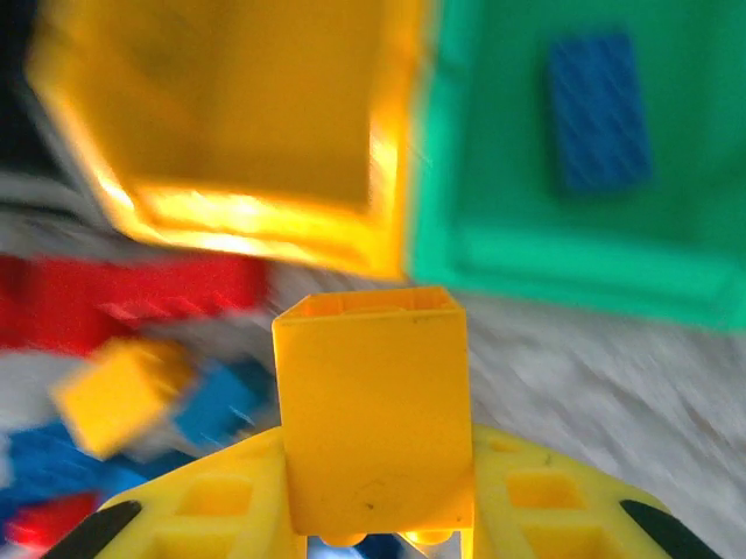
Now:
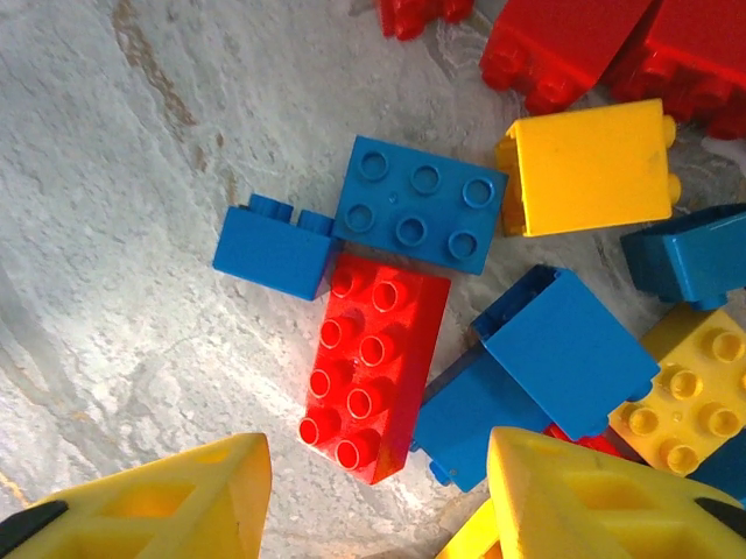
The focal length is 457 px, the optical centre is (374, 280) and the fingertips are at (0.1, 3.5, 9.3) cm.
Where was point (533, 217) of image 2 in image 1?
[90, 437]
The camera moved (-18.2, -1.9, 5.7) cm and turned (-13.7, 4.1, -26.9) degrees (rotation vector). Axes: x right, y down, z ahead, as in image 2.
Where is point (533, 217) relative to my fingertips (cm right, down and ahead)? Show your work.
In image 1: (90, 437)
Lens distortion: small
Without the rotation = (90, 437) rotated by (13.7, -4.1, 26.9) degrees = (32, 176)
Parallax in x = 32 - 533 = -501 px
Pixels from centre = 32 - 374 = -342 px
Depth = (focal length · move right - pixels from centre · move ahead) / parallax = (457 · (-18.2) - (-342) · 5.7) / (-501) = (-8317.4 - (-1949.4)) / (-501) = -6368 / (-501) = 12.7 cm
Right of the camera = (x - centre x) · depth / focal length = (533 - 374) · 12.7 / 457 = 4.4 cm
Down from the camera = (y - centre y) · depth / focal length = (217 - 280) · 12.7 / 457 = -1.8 cm
Offset = (right, down, depth) - fingertips = (4.4, -1.8, 12.7) - (0.1, 3.5, 9.3) = (4.3, -5.3, 3.4) cm
Between the fingers? no
